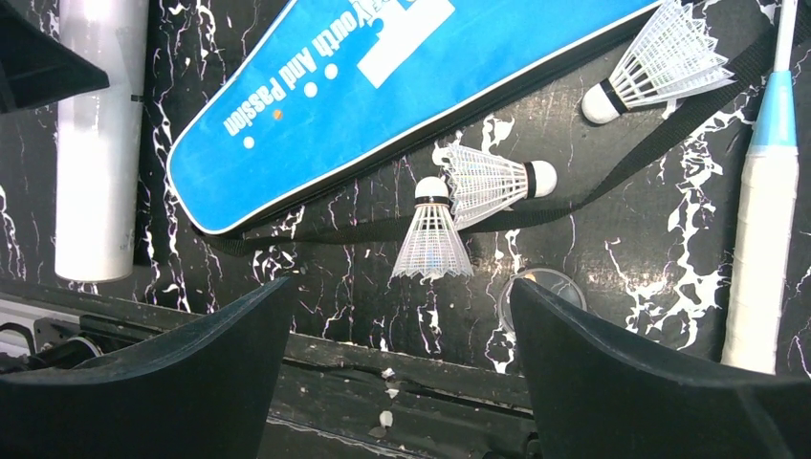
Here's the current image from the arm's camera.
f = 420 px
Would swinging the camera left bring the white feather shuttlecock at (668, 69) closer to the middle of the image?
no

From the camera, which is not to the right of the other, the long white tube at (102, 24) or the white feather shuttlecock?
the long white tube

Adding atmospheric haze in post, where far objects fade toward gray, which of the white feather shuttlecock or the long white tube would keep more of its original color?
the white feather shuttlecock

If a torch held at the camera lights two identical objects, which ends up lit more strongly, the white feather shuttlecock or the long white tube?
the white feather shuttlecock

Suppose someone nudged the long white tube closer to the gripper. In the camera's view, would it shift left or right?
right

